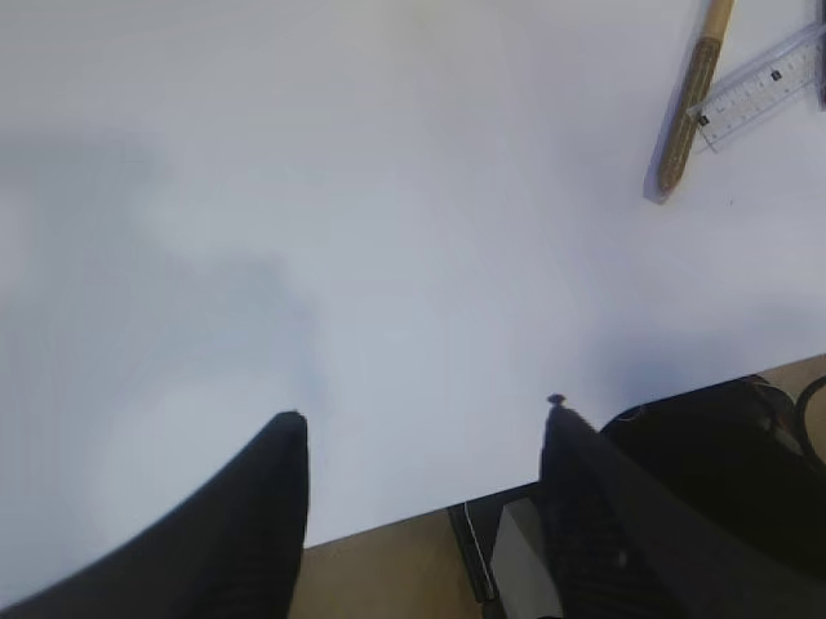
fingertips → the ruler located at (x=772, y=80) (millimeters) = 363
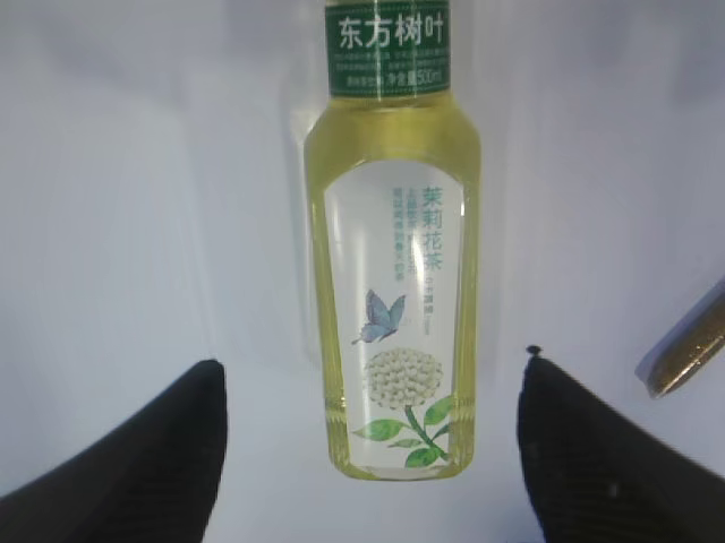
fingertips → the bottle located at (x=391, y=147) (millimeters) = 80
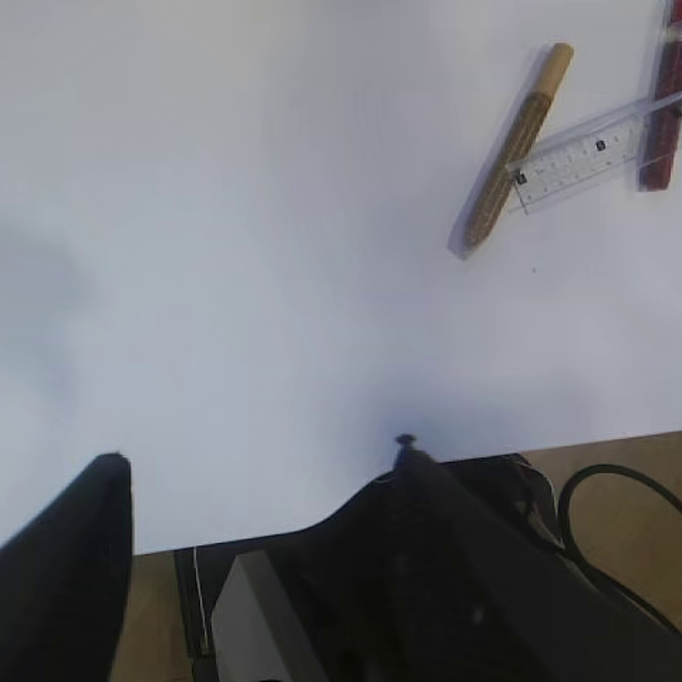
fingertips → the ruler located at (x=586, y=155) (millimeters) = 352
